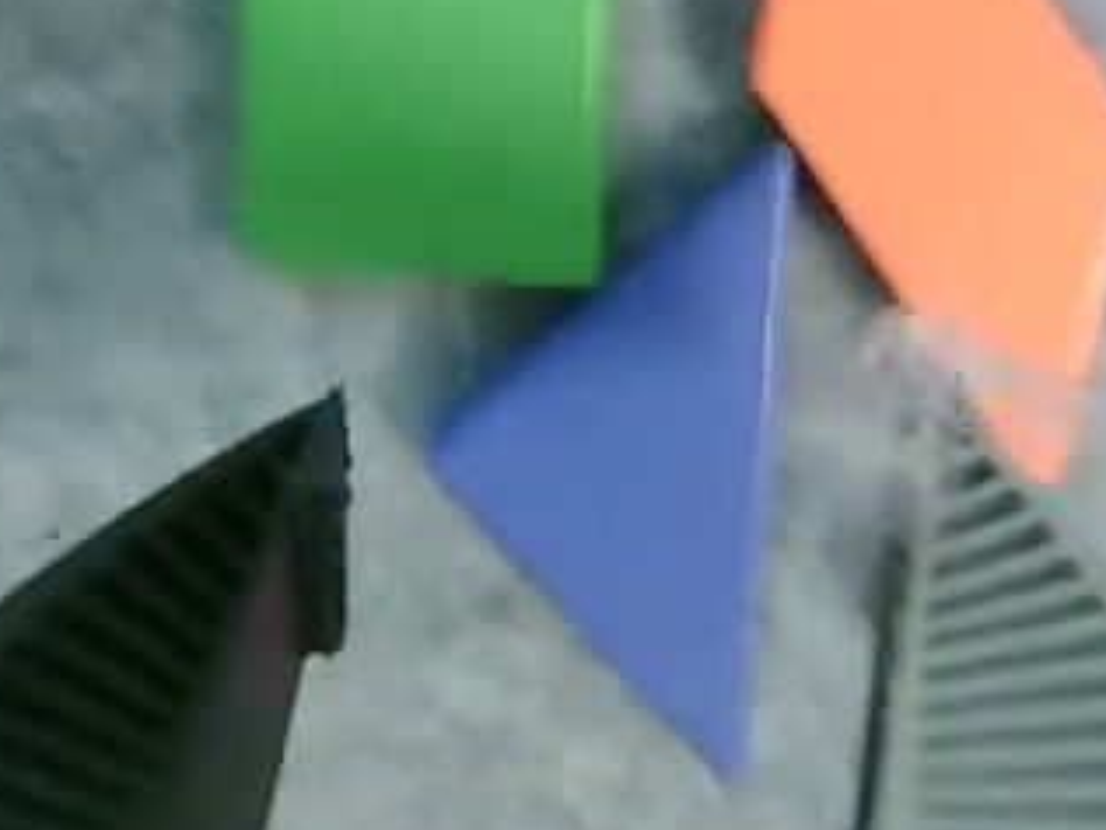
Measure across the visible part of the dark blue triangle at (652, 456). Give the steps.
True span ≈ 3.3 cm
Endpoints: (436, 438), (770, 467)
Span in pixels = √((770 − 436)² + (467 − 438)²) = 335 px
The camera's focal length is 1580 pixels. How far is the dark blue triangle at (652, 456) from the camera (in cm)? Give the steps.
Distance = focal length × true span / span in pixels = 1580 × 3.3 / 335 = 15.6 cm
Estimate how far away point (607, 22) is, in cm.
15.5
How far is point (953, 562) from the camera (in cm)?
10.0
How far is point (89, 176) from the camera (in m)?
0.17
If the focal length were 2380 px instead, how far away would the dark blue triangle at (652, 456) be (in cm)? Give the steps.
Distance = focal length × true span / span in pixels = 2380 × 3.3 / 335 = 23.4 cm
